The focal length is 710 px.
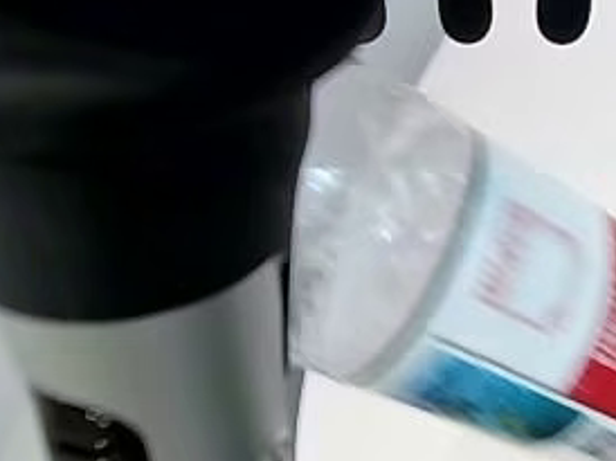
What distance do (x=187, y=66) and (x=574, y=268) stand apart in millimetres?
92

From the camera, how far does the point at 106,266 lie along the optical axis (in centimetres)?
7.3

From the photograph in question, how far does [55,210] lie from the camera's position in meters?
0.067

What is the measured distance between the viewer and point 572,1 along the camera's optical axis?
0.128 m

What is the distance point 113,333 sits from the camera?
80 mm

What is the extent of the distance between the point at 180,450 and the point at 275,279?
0.023m

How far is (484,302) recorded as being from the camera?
0.120 meters

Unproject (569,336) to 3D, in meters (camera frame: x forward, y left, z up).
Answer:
(0.125, -0.048, -0.020)

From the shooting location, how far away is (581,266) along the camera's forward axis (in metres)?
0.127

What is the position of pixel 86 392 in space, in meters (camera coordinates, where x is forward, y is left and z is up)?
(0.087, 0.024, -0.018)

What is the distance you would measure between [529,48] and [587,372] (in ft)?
1.059

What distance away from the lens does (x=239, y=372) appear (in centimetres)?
9.0

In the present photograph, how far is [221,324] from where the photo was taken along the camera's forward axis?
86 mm

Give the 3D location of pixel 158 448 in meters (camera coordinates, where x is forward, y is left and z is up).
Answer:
(0.091, 0.017, -0.026)

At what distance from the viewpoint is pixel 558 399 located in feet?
0.420

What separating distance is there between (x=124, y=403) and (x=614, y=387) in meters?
0.090
